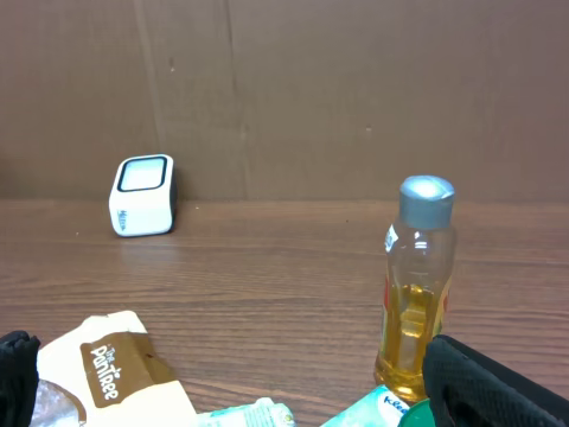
(1) Along the gripper's pointing direction, would the packet at x=109, y=386 lie beyond a 300 millimeters advance?
Solution: no
(2) Q: lateral offset of the packet at x=109, y=386 from the end effector's fingertips.
Solution: left 103 millimeters
